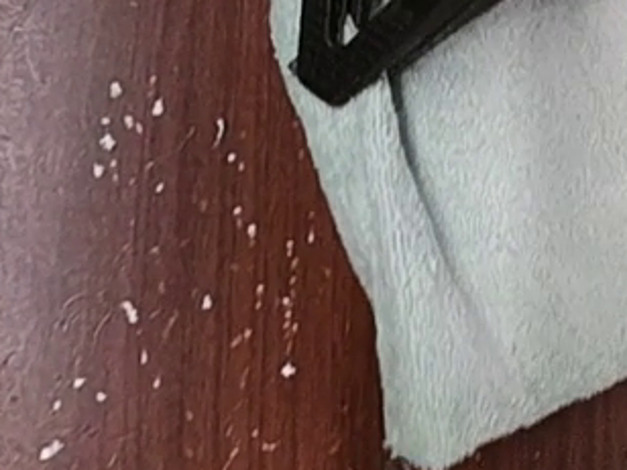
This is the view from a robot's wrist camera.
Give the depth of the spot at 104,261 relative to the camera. About 18.4 cm.
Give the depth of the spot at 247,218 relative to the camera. About 18.9 cm.
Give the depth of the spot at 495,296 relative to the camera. About 18.3 cm.
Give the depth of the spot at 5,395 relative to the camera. About 17.9 cm.
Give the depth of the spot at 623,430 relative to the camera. About 20.2 cm.
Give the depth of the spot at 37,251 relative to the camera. About 18.1 cm.
